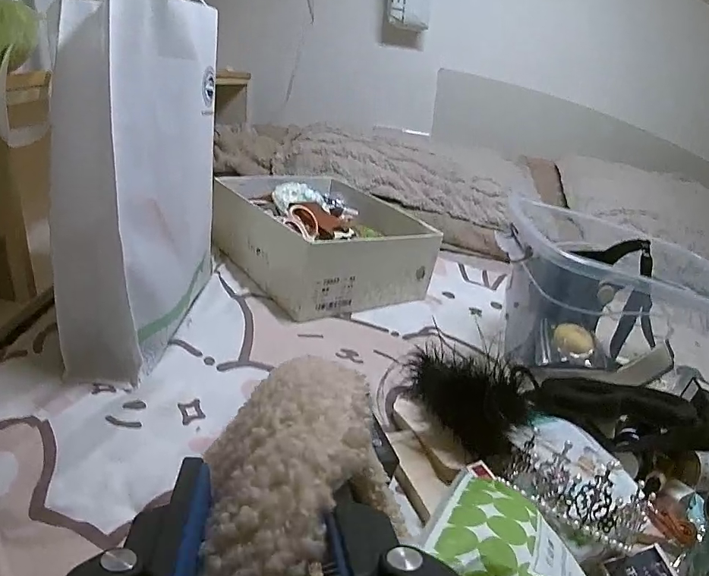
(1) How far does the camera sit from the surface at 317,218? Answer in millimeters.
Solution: 737 mm from the camera.
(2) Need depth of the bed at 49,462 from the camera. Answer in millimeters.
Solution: It's about 290 mm away.
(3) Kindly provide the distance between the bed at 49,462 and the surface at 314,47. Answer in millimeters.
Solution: Around 1313 mm, point to point.
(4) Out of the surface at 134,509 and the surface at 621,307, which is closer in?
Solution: The surface at 134,509 is in front.
